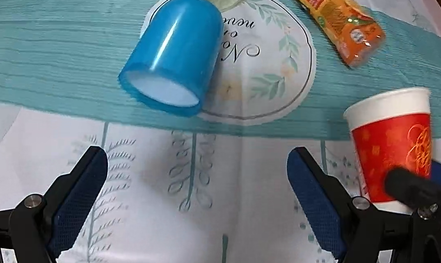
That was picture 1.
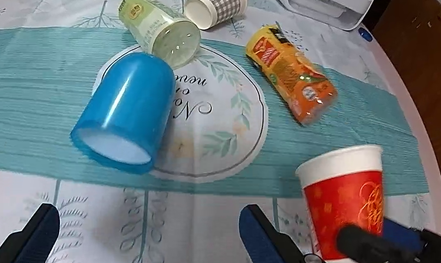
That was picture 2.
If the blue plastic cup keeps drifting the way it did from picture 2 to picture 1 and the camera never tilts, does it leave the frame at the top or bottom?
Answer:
top
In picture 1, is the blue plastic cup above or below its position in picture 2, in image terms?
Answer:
above
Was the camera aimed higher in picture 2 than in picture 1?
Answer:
yes
